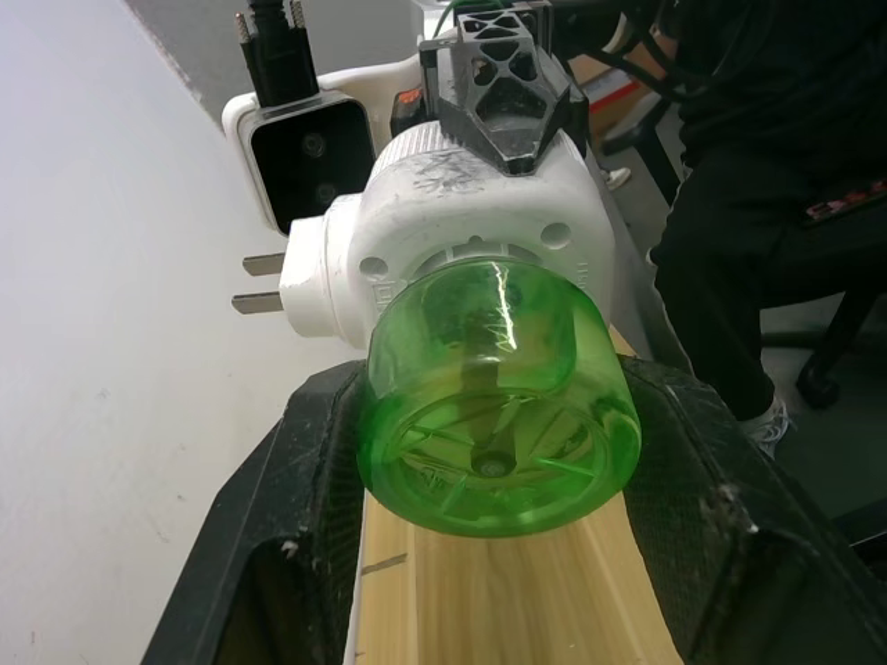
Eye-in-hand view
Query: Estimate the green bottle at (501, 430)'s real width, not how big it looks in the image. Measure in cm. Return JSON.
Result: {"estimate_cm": 3.8}
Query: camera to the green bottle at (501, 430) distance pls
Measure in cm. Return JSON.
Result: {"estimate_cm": 7.8}
